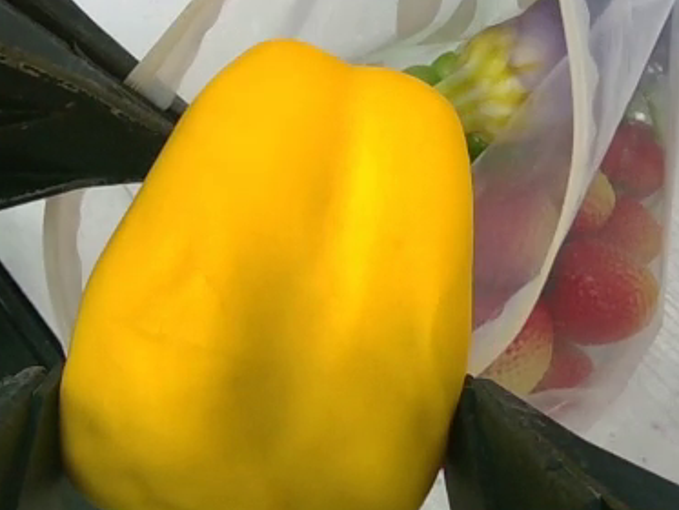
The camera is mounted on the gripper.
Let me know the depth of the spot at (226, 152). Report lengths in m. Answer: 0.125 metres
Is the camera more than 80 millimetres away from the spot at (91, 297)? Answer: yes
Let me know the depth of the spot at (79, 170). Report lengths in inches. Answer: 7.3 inches
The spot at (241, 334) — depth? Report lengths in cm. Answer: 11.8 centimetres
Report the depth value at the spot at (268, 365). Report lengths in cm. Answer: 12.0 centimetres
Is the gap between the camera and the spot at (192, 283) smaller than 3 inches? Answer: no
